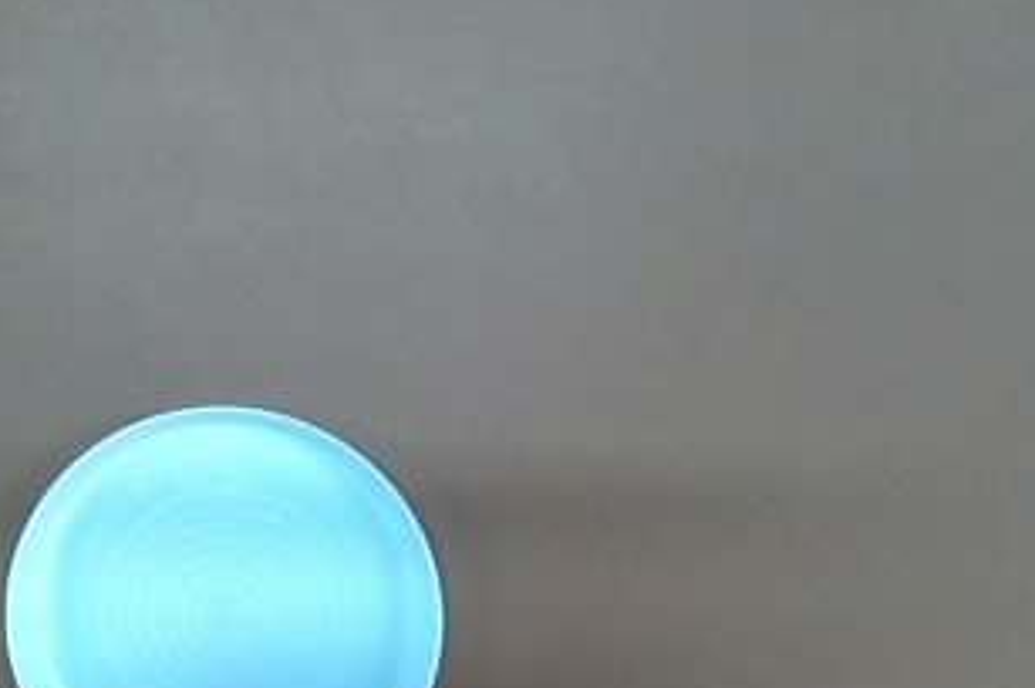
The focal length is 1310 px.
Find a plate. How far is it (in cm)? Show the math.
Pixel: (224, 615)
Opposite edges: (8, 617), (443, 617)
Size in the image = 443 - 8 = 435 px
Physical size ≈ 18.3 cm
Depth = focal length × physical size / size in the image = 1310 × 18.3 / 435 = 55.1 cm
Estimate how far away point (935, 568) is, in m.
0.559
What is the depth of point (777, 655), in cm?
56.6
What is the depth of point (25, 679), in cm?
55.5
